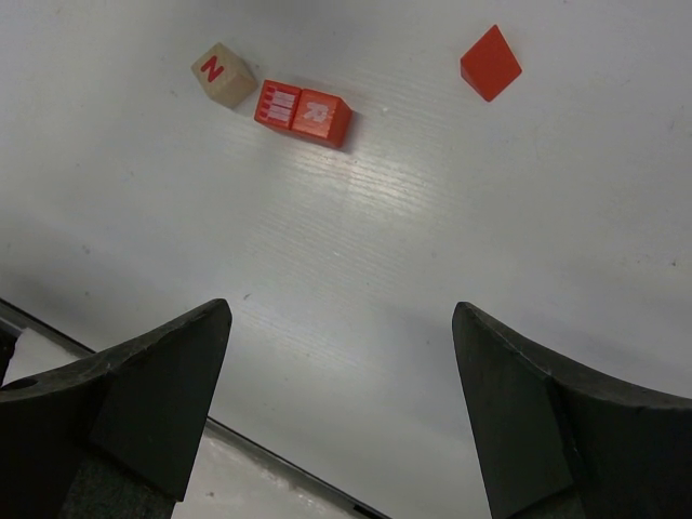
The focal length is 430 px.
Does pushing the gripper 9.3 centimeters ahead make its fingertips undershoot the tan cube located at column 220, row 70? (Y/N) Y
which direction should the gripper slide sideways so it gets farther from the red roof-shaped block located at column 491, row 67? left
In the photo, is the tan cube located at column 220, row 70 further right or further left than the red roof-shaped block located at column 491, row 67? left
